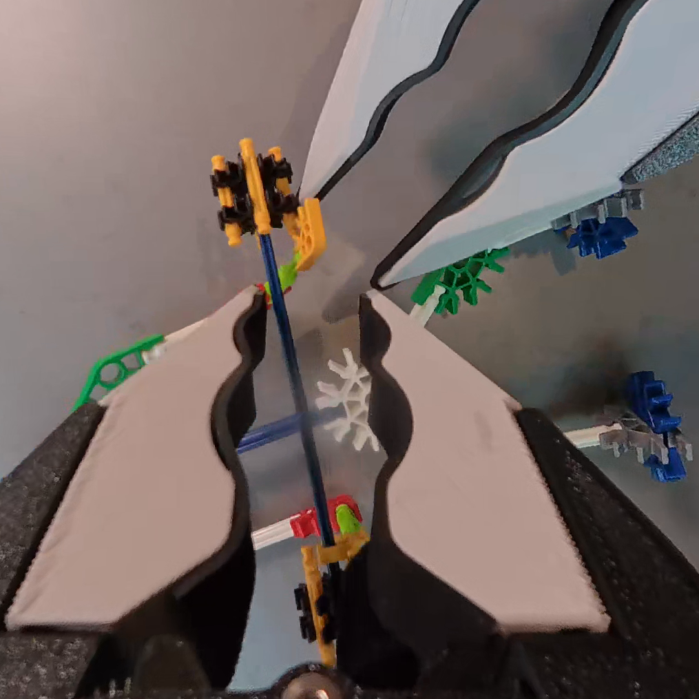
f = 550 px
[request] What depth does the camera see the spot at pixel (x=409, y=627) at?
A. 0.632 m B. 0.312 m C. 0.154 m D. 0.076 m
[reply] D. 0.076 m
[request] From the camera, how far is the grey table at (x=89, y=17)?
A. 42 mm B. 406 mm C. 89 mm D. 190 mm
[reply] D. 190 mm
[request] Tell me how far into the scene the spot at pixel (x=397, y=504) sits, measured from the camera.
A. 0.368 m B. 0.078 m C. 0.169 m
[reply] B. 0.078 m
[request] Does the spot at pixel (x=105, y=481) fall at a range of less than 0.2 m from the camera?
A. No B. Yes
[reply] B. Yes
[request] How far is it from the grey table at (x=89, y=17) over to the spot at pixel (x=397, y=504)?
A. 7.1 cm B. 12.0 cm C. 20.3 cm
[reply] C. 20.3 cm
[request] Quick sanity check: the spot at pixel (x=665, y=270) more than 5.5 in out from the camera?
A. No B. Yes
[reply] B. Yes
